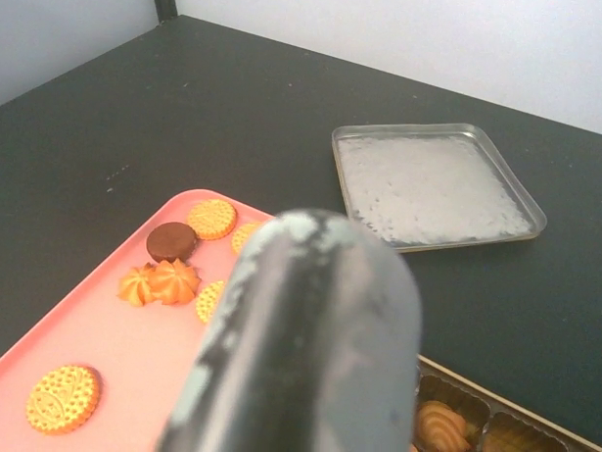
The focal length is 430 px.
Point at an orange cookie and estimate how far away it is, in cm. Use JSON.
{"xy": [203, 302], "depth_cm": 34.9}
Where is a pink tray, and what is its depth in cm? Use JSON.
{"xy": [136, 343], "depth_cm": 33.6}
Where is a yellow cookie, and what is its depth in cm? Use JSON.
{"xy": [64, 395], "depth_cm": 29.9}
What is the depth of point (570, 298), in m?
0.36
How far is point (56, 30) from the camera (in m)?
0.69
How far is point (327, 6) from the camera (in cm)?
64.6
